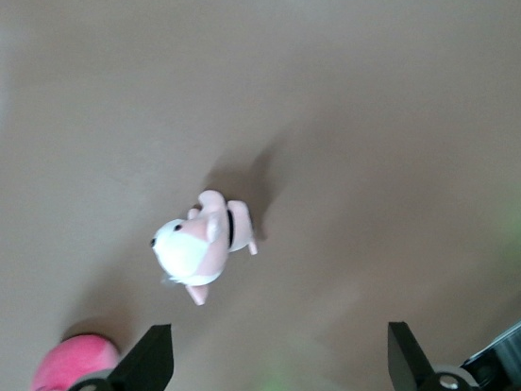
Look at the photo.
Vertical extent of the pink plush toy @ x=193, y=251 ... 16.5 centimetres
